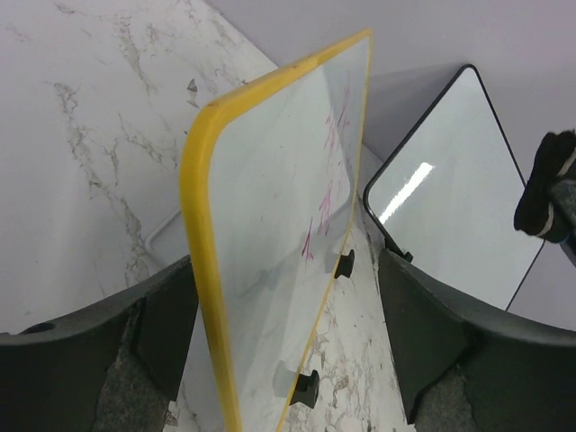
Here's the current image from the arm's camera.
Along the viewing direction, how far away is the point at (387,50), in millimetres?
489
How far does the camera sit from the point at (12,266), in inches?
6.7
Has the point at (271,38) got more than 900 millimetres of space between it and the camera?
no
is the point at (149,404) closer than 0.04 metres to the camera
no
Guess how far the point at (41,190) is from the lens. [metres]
0.193
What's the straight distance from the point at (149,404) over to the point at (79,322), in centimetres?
3.4
